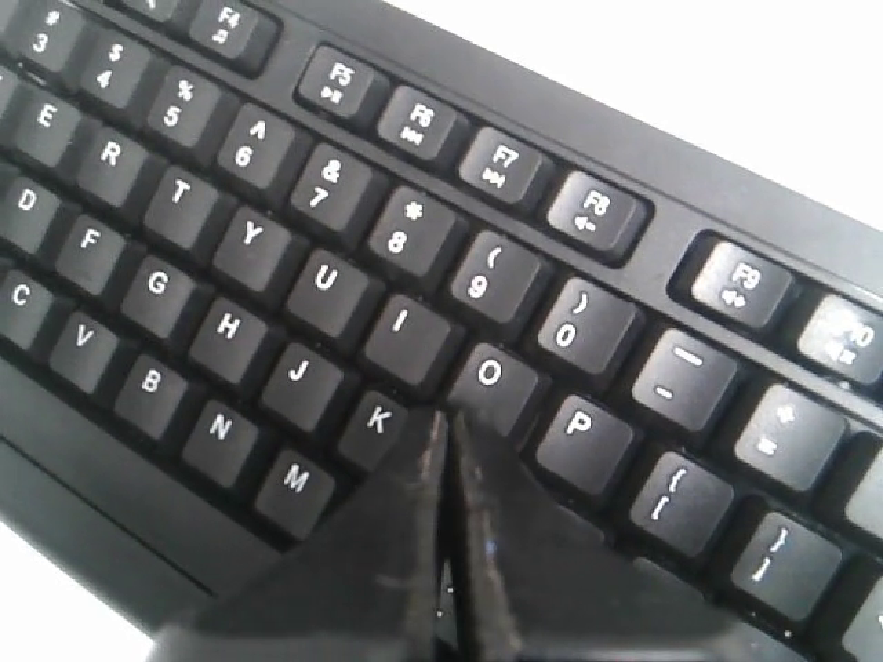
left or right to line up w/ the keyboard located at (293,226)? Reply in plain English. With respect to the fingers, the keyboard located at (293,226) is located on the left.
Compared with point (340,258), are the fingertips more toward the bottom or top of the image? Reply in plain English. The fingertips are nearer the bottom of the image than point (340,258).
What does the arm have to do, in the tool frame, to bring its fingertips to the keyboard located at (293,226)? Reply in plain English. In the gripper's frame, the offset from the fingertips to the keyboard located at (293,226) is 0.032 metres left, 0.039 metres up and 0.039 metres forward.
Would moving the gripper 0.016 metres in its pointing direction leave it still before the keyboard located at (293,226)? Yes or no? Yes.
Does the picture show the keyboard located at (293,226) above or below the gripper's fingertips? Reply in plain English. In the picture, the keyboard located at (293,226) is above the gripper's fingertips.
